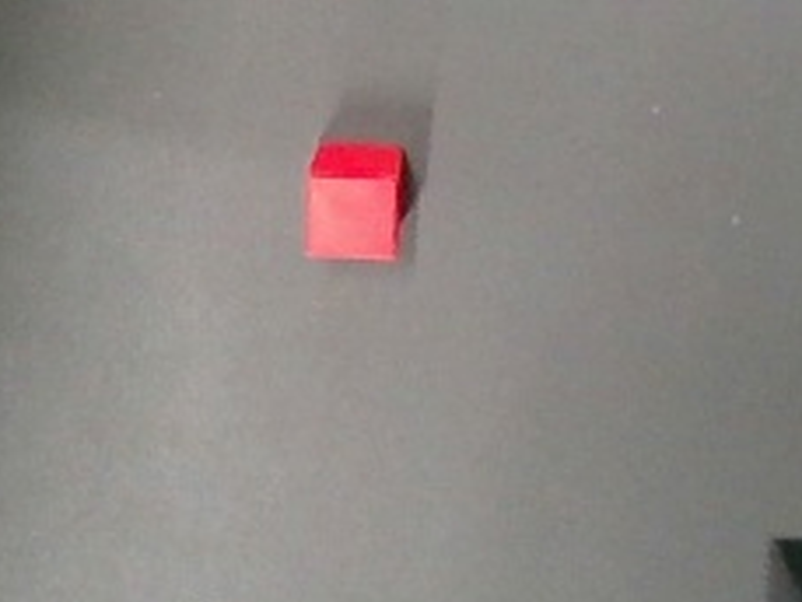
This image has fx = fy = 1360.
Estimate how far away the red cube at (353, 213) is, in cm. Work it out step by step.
Real size: about 5.0 cm
Edges: (350, 260), (359, 145)
Apparent size = sqrt((359 - 350)^2 + (260 - 145)^2) = 115 px
Depth = focal length * real size / apparent size = 1360 * 5.0 / 115 = 59.1 cm
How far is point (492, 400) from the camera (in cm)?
62.7
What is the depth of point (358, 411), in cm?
63.2
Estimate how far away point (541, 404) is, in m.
0.626
